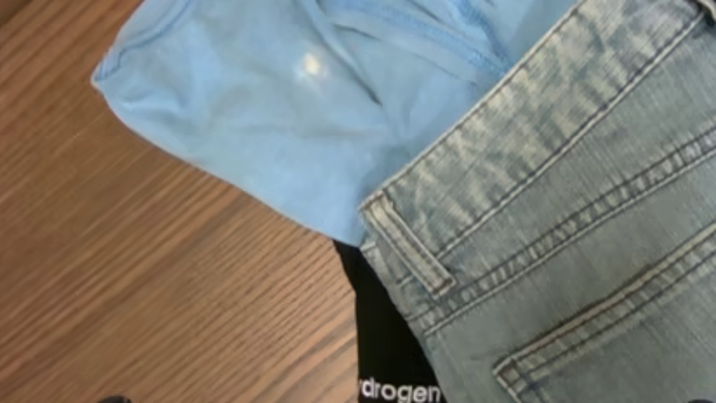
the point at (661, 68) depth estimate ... 8.4 inches
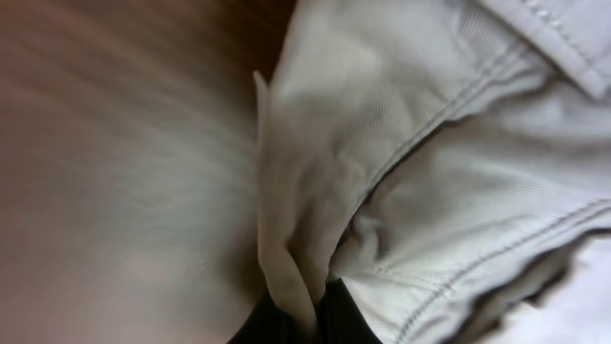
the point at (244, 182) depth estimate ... 4.6 inches
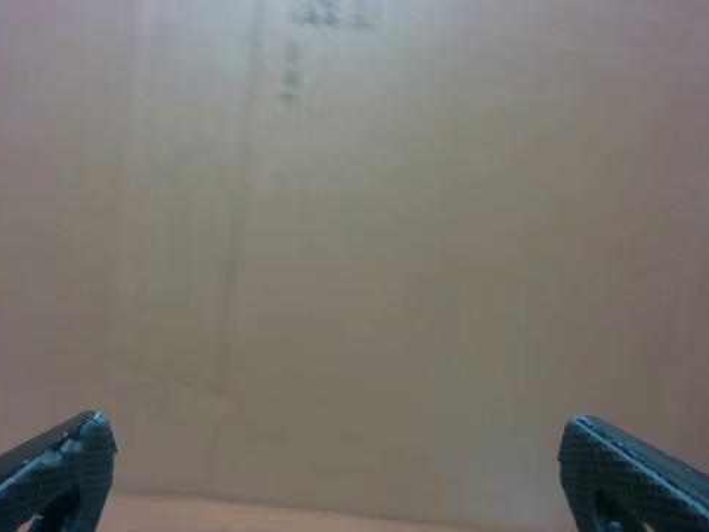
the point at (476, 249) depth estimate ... 24.4 inches
